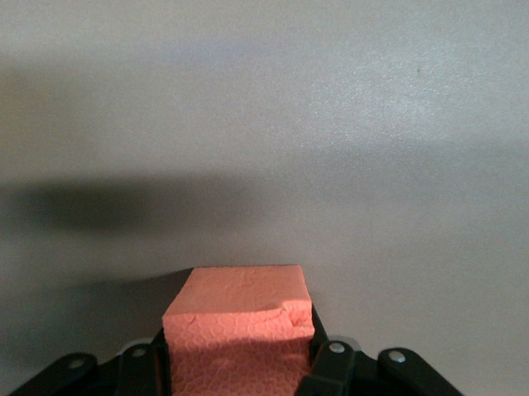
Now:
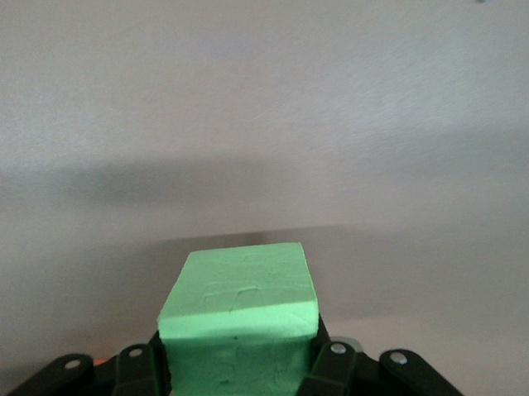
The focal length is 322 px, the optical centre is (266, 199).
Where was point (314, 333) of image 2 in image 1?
on the gripper
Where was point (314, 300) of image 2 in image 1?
moved
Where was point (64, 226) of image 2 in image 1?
[221, 81]
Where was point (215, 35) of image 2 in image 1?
out of view
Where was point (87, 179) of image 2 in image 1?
[256, 14]
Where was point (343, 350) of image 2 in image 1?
on the gripper
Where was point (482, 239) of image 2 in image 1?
out of view
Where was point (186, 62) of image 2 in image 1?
out of view
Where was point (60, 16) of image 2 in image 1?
out of view
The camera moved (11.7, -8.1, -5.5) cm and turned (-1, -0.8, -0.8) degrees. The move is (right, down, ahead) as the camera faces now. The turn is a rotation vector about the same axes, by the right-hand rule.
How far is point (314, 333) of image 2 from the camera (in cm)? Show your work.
Match in image 1: it moves with the camera, so can't triangulate
Depth by eye ≈ 12.3 cm
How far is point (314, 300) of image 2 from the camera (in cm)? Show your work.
Match in image 1: it moved, so can't triangulate
Depth by eye ≈ 12.4 cm
